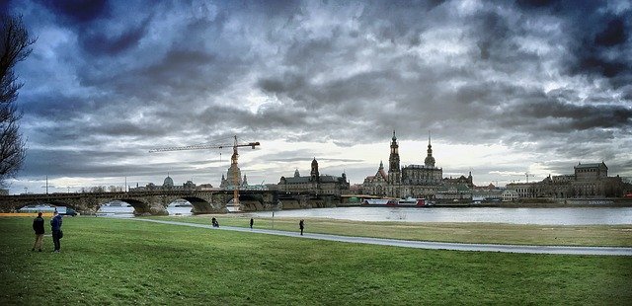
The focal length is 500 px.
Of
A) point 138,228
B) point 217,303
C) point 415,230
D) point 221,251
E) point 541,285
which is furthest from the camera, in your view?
point 415,230

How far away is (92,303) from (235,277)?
711 cm

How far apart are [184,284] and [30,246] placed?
413 inches

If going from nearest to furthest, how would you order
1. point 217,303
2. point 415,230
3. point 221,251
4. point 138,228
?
point 217,303
point 221,251
point 138,228
point 415,230

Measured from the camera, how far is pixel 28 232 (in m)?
33.1

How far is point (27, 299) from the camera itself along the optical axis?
52.0ft

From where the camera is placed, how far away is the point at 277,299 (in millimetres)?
19641

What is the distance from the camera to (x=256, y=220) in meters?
75.1

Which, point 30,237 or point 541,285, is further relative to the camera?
point 30,237

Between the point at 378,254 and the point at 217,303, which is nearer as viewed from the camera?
the point at 217,303

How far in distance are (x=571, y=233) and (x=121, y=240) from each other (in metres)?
41.2

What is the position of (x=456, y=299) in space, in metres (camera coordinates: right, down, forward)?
(5.67, 5.91, 20.11)

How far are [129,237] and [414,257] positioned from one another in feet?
61.9

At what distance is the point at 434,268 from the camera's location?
83.1 ft

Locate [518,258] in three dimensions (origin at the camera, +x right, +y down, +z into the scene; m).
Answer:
(11.49, 5.95, 28.27)

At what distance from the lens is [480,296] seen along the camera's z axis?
20.6 metres

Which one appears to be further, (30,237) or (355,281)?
(30,237)

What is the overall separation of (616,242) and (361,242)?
1962cm

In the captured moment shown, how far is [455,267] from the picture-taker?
84.2 ft

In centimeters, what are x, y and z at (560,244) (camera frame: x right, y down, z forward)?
(1798, 672, 3672)

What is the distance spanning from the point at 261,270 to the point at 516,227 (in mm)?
46980

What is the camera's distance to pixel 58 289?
1725cm

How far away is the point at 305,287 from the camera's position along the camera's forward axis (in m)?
21.8
